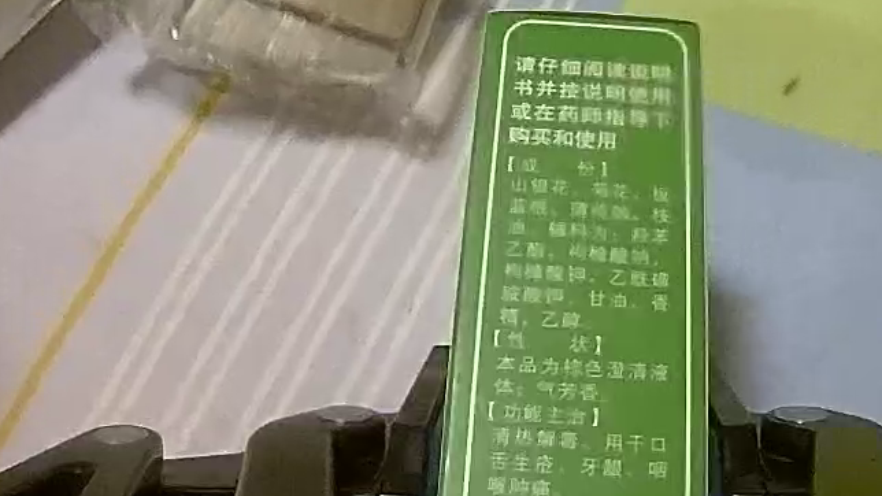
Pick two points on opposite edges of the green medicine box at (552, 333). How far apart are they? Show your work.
Actual size ~ 2.7 cm
Edge pixels: (454, 333), (709, 335)
Size in pixels = sqrt((709 - 454)**2 + (335 - 333)**2) = 255 px
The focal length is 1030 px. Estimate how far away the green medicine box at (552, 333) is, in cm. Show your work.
Depth = focal length * actual size / size in pixels = 1030 * 2.7 / 255 = 10.9 cm
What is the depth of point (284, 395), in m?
0.181
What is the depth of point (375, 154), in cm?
21.2
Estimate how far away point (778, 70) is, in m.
0.228
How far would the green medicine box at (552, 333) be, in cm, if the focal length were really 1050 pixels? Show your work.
Depth = focal length * actual size / size in pixels = 1050 * 2.7 / 255 = 11.1 cm
